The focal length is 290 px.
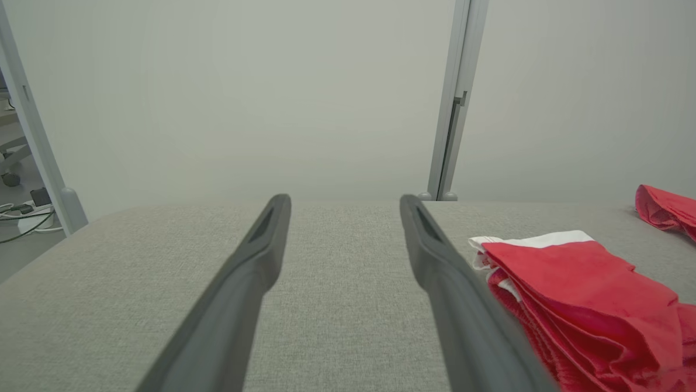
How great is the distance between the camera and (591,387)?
16.6 cm

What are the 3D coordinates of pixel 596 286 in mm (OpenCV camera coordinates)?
(198, 72, 221)

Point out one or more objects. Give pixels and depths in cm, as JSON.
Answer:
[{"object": "garment", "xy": [588, 297], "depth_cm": 20.8}]

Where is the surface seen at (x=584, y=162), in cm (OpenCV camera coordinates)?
(61.7, -8.8, 72.0)

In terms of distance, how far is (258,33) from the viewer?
1.972ft

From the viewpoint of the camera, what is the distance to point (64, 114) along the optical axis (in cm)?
69.4

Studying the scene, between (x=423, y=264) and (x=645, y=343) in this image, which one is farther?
(x=645, y=343)

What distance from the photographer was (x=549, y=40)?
0.592 meters

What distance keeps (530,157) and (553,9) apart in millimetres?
336

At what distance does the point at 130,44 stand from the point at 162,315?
65.6cm

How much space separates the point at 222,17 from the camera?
0.588m

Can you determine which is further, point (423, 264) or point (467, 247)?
point (467, 247)

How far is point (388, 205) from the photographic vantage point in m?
0.457

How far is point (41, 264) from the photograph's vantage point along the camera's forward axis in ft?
1.084

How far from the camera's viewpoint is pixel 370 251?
33.5 cm

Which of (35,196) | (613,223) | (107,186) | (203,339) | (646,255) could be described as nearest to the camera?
(203,339)

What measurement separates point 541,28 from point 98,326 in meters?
0.860

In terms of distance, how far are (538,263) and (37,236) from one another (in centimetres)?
148.9
